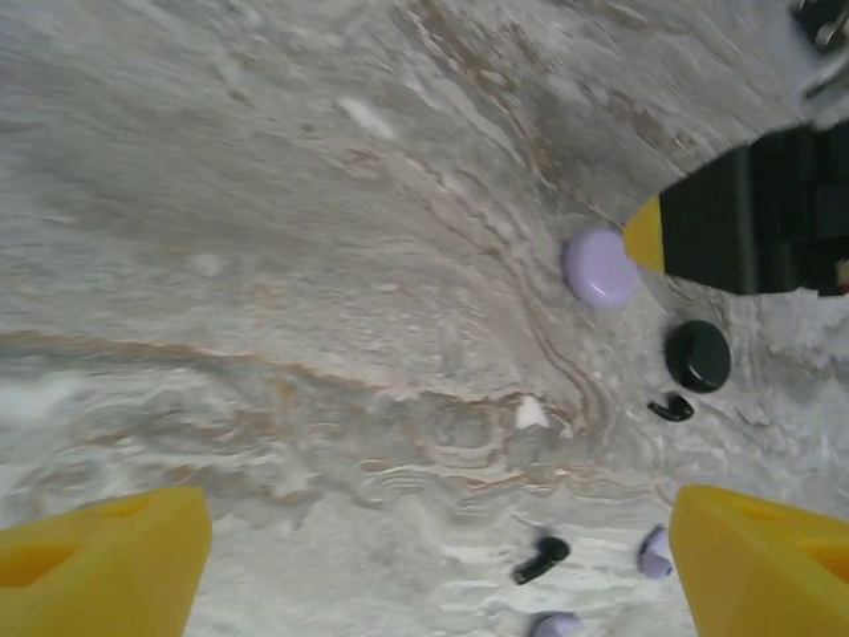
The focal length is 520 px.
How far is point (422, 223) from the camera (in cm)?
27.5
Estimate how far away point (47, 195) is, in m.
0.196
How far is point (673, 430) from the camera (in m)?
0.338
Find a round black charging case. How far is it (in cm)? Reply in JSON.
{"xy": [698, 354], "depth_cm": 33.5}
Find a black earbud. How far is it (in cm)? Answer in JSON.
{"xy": [671, 406], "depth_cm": 33.6}
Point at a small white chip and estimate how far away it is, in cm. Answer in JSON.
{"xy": [531, 414], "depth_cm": 28.6}
